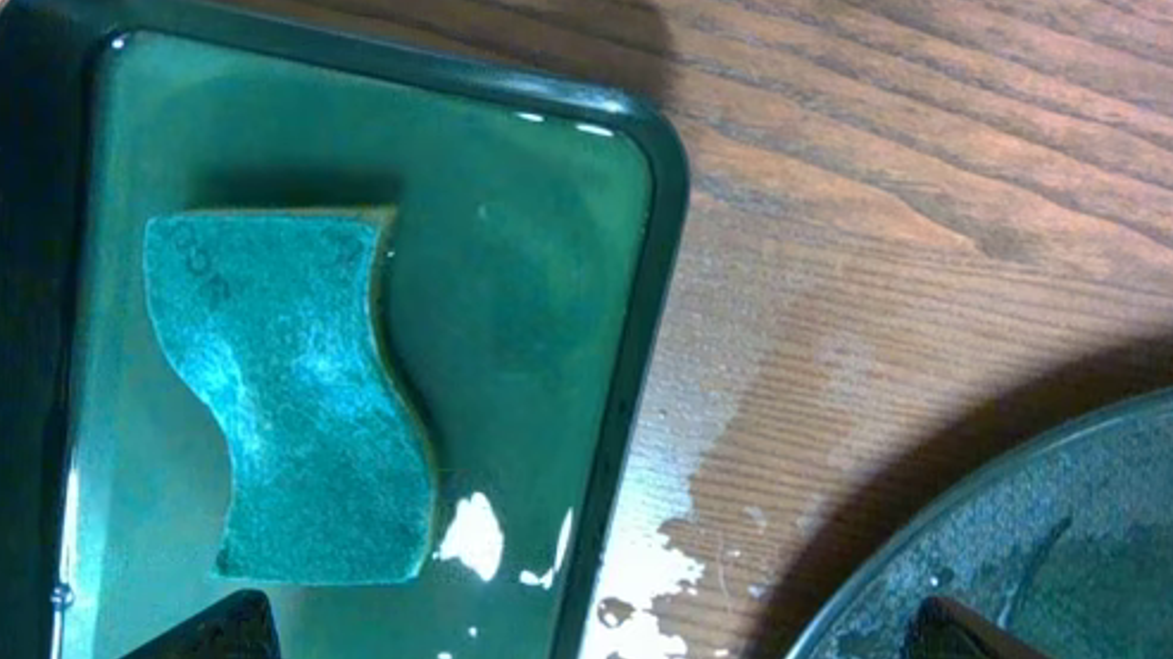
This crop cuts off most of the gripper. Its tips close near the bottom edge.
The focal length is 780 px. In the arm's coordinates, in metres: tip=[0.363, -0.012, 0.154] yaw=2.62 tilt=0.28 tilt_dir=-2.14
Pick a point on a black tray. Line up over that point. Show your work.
Black tray: at (1109, 557)
Spot straight below the gripper: (580, 379)
Error right in the picture ≈ 0.183 m
Error up in the picture ≈ -0.060 m
Picture right, in the arm's axes = (cos(yaw), sin(yaw)) = (cos(2.62), sin(2.62)) = (-0.867, 0.498)
Picture up, in the arm's axes = (-sin(yaw), cos(yaw)) = (-0.498, -0.867)
Move = error right · picture right + error up · picture up = 0.183 · (-0.867, 0.498) + (-0.060) · (-0.498, -0.867) = (-0.129, 0.143) m
Goal = tip + move = (0.363, -0.012) + (-0.129, 0.143) = (0.234, 0.131) m
Distance to move = √((-0.129)² + 0.143²) = 0.193 m
Lined up before the move (within 0.02 m)? 0.193 ≥ 0.02, so no
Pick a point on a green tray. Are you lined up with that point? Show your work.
Green tray: at (622, 388)
Spot straight below the gripper: (580, 379)
Error right in the picture ≈ 0.014 m
Error up in the picture ≈ -0.001 m
Picture right, in the arm's axes = (cos(yaw), sin(yaw)) = (cos(2.62), sin(2.62)) = (-0.867, 0.498)
Picture up, in the arm's axes = (-sin(yaw), cos(yaw)) = (-0.498, -0.867)
Move = error right · picture right + error up · picture up = 0.014 · (-0.867, 0.498) + (-0.001) · (-0.498, -0.867) = (-0.012, 0.008) m
Goal = tip + move = (0.363, -0.012) + (-0.012, 0.008) = (0.351, -0.004) m
Distance to move = √((-0.012)² + 0.008²) = 0.014 m
Lined up (within 0.02 m)? 0.014 < 0.02, so yes
